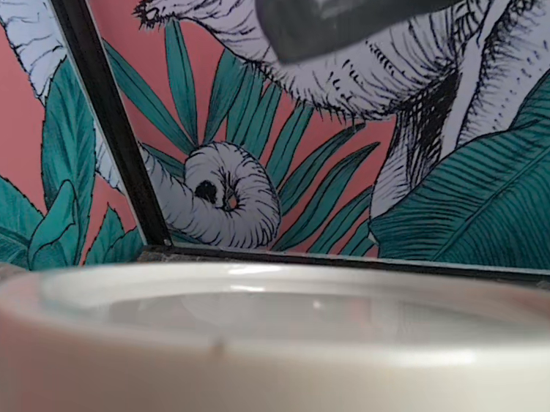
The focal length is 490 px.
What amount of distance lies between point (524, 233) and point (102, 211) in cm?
59.8

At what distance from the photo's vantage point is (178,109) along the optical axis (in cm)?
73.4

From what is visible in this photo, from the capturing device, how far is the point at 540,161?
567mm

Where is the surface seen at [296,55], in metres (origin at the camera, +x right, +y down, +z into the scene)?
(0.006, -0.035, 0.131)

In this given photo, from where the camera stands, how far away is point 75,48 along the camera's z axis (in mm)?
720

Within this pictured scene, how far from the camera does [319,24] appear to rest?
13.3 centimetres

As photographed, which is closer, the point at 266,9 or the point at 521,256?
the point at 266,9

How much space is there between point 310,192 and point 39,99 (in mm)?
371

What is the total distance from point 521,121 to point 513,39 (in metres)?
0.084

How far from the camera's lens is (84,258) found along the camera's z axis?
73.5 cm

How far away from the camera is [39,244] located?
0.666m

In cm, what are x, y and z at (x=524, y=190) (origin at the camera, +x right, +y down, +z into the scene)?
(30.3, -1.5, 59.0)

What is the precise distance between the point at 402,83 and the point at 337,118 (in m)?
0.092

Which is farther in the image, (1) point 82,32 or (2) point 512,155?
(1) point 82,32

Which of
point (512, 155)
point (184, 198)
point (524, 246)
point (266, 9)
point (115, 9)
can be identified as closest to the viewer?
point (266, 9)

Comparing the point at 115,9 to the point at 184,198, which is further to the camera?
the point at 184,198

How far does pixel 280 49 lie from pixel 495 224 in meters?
0.573

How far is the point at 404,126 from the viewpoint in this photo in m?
0.612

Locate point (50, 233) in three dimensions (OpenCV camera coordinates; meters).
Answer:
(-0.301, 0.040, 0.685)

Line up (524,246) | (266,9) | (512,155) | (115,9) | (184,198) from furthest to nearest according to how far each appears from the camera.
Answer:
(184,198)
(115,9)
(524,246)
(512,155)
(266,9)

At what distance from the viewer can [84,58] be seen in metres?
0.727

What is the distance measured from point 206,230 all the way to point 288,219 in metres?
0.158

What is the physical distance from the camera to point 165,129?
761 millimetres
